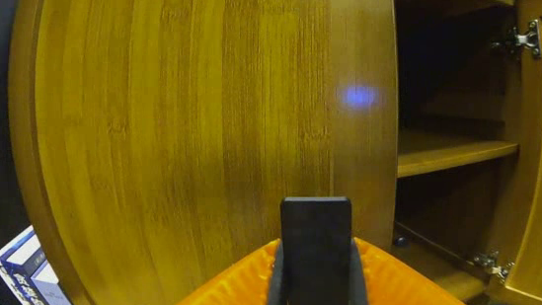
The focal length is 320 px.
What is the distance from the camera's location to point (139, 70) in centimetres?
16.0

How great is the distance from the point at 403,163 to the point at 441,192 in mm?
286

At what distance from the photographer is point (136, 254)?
19.1 cm

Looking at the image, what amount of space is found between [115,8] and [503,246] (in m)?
0.531

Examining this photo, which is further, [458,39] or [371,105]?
[458,39]

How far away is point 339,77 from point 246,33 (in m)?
0.054

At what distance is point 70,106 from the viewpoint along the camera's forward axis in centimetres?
17.0

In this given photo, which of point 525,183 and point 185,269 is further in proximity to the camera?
point 525,183

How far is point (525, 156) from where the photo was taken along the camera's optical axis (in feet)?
0.994

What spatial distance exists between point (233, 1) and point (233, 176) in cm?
10.5

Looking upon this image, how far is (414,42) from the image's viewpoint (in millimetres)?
515

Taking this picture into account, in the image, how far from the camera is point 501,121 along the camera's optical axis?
341 millimetres

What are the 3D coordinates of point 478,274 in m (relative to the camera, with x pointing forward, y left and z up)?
(0.402, -0.322, -0.248)

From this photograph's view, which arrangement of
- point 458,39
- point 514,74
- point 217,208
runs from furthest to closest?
point 458,39, point 514,74, point 217,208

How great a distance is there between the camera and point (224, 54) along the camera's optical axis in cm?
15.4

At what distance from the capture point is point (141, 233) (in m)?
0.186

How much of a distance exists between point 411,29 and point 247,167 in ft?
1.699

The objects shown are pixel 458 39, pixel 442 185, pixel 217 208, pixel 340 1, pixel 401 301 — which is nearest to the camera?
pixel 401 301

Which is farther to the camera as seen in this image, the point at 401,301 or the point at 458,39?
the point at 458,39

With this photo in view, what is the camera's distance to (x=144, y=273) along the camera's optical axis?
0.643ft

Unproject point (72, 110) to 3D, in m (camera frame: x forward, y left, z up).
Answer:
(0.170, 0.126, 0.024)

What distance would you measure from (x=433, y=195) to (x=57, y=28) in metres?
0.607

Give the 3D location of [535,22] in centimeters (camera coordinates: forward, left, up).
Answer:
(24.2, -31.0, 16.1)
